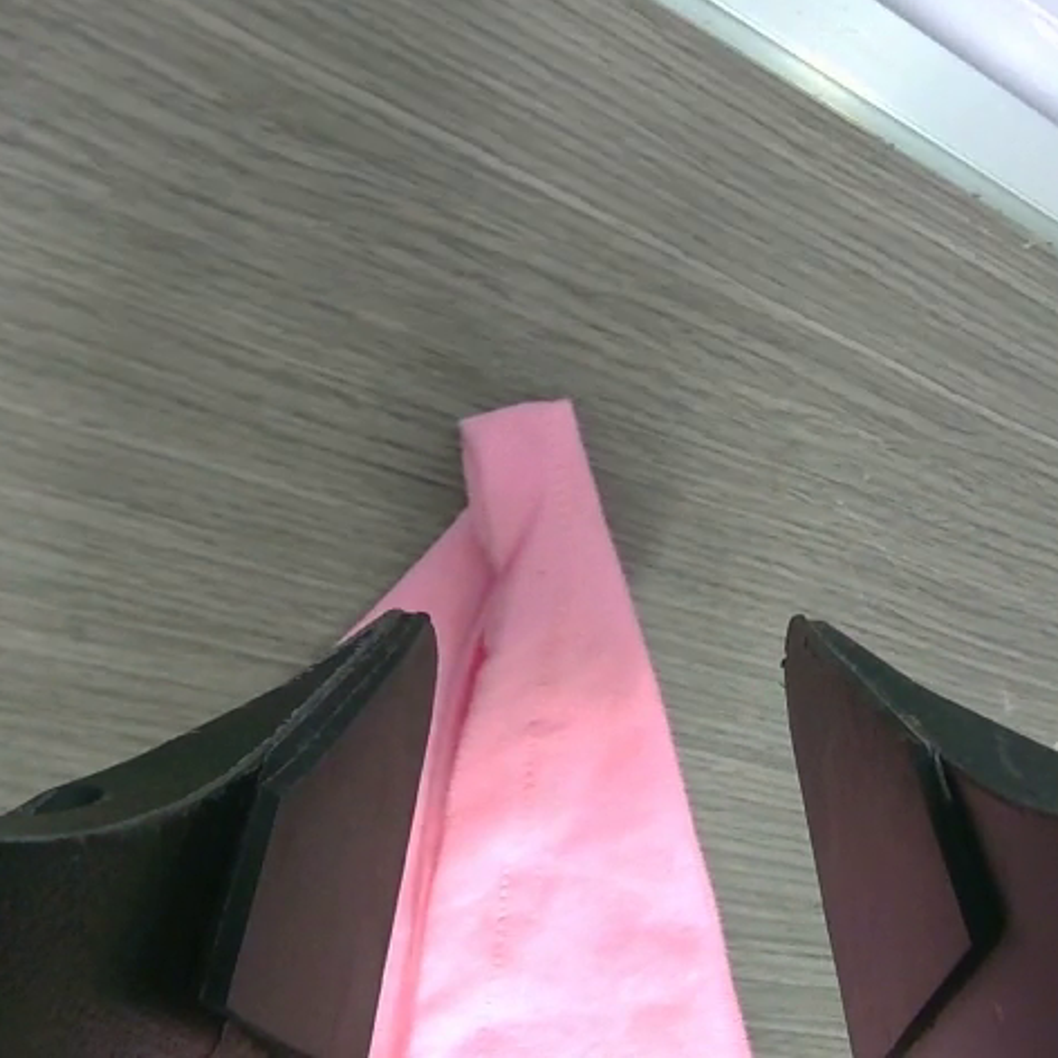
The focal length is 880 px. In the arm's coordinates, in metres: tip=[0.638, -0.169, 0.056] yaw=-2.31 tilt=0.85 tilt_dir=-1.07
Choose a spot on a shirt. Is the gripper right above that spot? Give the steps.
Shirt: at (561, 657)
Going straight down, the gripper lands at: (569, 610)
Offset right in the picture ≈ 0.000 m
Offset up in the picture ≈ -0.010 m
Picture right, in the arm's axes = (cos(yaw), sin(yaw)) = (cos(-2.31), sin(-2.31)) = (-0.674, -0.739)
Picture up, in the arm's axes = (-sin(yaw), cos(yaw)) = (0.739, -0.674)
Move = offset right × picture right + offset up × picture up = 0.000 × (-0.674, -0.739) + (-0.010) × (0.739, -0.674) = (-0.007, 0.007) m
Target = tip + move = (0.638, -0.169) + (-0.007, 0.007) = (0.631, -0.162) m
Length of the move = √((-0.007)² + 0.007²) = 0.010 m
Lined up (within 0.02 m)? 0.010 < 0.02, so yes
